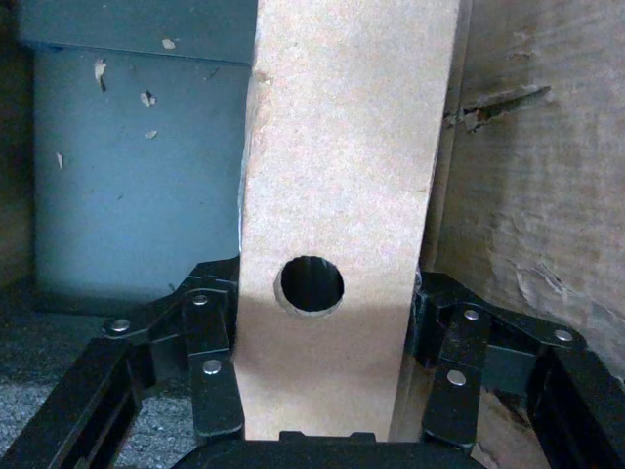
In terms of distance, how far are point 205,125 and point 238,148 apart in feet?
0.083

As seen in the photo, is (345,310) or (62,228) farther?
(62,228)

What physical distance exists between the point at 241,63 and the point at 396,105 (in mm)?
168

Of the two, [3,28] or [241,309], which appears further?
[3,28]

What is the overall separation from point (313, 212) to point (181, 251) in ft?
0.641

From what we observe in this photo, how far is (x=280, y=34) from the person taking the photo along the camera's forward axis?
4.37 inches

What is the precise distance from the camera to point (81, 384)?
8.4cm

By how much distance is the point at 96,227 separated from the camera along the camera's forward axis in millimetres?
279

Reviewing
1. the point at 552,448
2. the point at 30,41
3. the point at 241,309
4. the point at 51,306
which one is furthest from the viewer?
the point at 51,306

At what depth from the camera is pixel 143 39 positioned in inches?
9.36

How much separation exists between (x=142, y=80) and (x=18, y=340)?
6.80 inches

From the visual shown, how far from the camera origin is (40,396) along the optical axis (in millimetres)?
194

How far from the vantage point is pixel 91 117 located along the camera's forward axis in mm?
263

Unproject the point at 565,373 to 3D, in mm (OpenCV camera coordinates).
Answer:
(55, 30, 95)

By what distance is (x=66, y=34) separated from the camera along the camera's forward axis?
232 mm

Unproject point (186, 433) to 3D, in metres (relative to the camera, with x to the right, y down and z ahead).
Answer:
(-0.063, 0.098, 0.205)

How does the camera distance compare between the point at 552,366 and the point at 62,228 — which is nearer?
the point at 552,366

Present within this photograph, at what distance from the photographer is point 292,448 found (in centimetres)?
7.1

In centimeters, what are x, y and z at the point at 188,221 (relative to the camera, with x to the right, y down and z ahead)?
(-8.5, -0.9, 28.6)

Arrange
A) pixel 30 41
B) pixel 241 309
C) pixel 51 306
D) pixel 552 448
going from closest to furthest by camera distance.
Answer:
pixel 552 448
pixel 241 309
pixel 30 41
pixel 51 306

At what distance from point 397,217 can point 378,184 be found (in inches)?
0.42

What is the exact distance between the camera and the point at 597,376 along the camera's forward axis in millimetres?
94

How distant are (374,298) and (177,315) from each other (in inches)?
2.18
